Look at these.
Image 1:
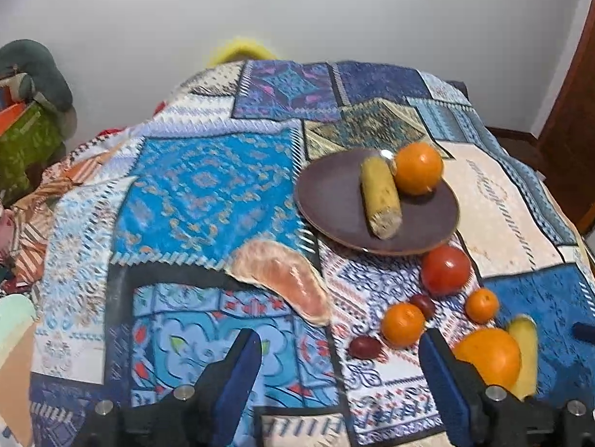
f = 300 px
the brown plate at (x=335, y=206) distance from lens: 330 mm.
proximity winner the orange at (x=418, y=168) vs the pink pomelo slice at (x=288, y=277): The pink pomelo slice.
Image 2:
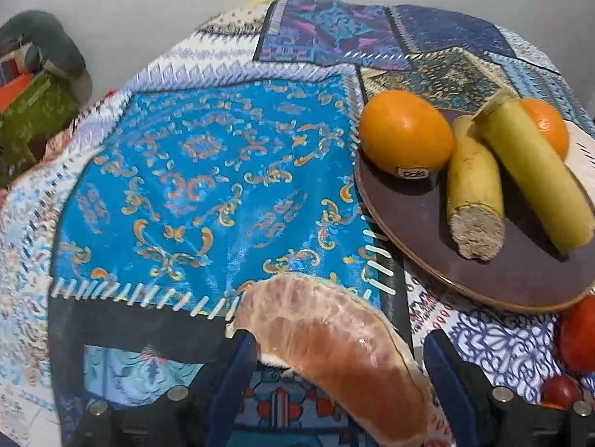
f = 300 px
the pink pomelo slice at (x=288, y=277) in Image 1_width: 43 mm.
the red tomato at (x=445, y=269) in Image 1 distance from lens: 259 mm.
